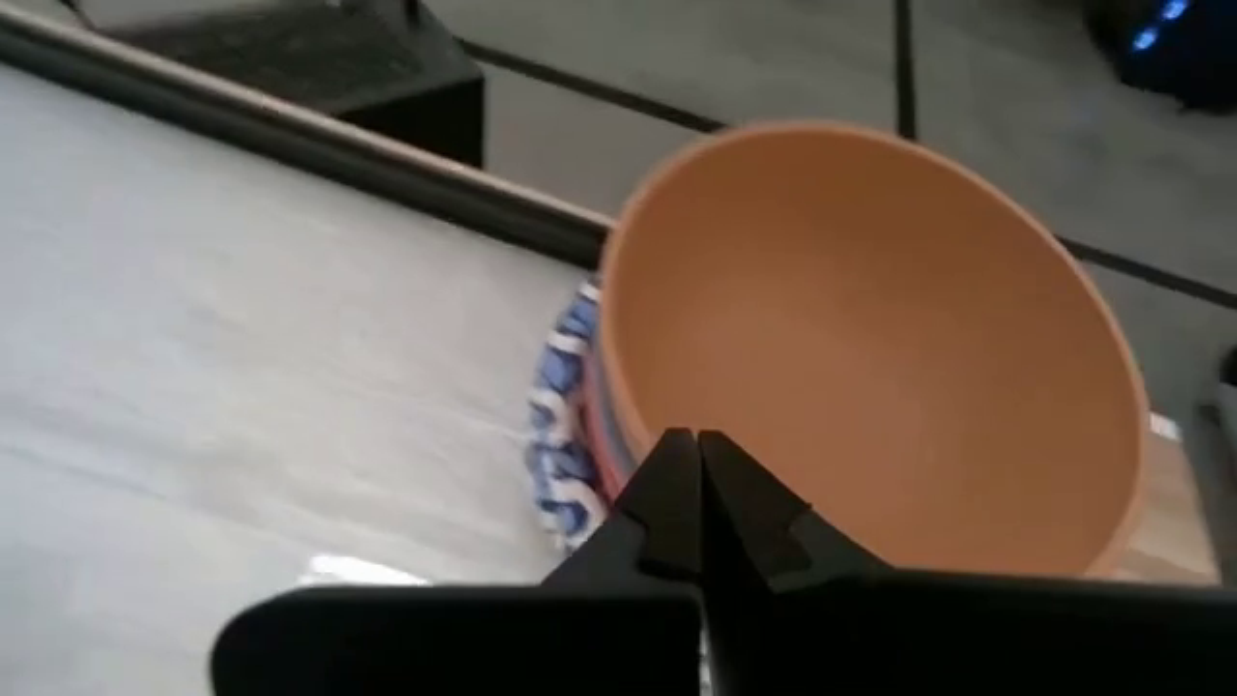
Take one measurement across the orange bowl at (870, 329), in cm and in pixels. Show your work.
Real size ≈ 15.0 cm
Edges: (612, 235), (1146, 452)
Size in the image = sqrt((1146 - 612)^2 + (452 - 235)^2) = 576 px
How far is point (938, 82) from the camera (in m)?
2.288
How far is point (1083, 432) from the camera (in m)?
0.179
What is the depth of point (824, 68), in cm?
220.5
